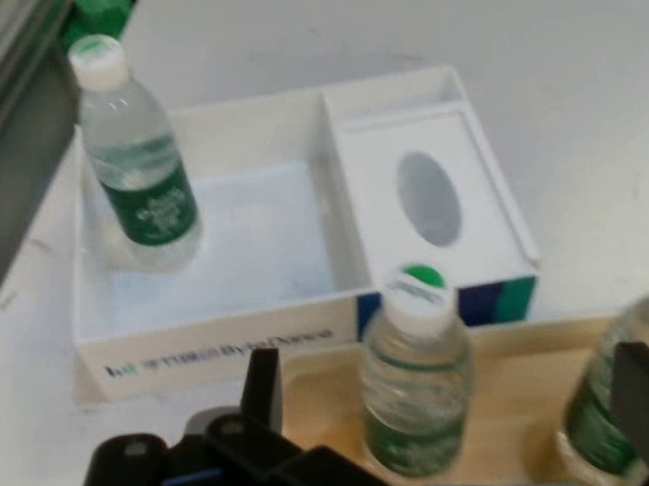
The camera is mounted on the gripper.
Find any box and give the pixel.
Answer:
x=219, y=345
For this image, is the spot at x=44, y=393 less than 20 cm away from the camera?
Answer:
No.
